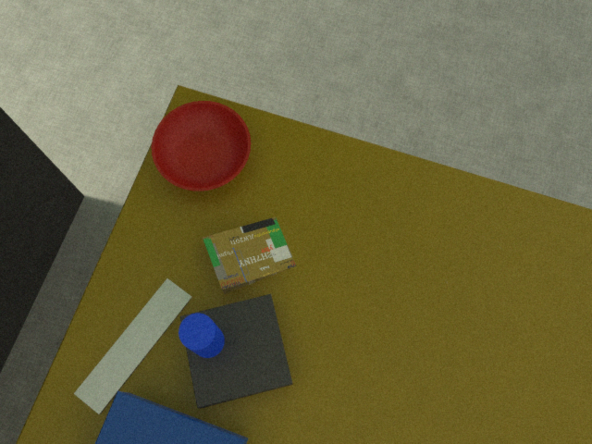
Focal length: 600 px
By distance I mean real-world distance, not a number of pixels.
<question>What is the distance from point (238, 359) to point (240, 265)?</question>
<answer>86 mm</answer>
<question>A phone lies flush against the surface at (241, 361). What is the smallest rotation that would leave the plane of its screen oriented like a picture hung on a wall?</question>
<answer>90 degrees</answer>
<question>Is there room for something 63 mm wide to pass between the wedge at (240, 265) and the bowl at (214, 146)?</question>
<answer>no</answer>
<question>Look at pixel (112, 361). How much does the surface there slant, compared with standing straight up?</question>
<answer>90 degrees</answer>
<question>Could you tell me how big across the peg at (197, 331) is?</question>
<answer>29 mm</answer>
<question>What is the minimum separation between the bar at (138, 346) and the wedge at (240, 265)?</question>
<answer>29 mm</answer>
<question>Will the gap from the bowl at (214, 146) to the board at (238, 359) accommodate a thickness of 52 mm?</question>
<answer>yes</answer>
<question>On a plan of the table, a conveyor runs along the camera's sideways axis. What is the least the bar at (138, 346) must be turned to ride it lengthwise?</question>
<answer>54 degrees</answer>
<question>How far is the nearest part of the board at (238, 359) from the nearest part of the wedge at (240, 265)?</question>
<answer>14 mm</answer>
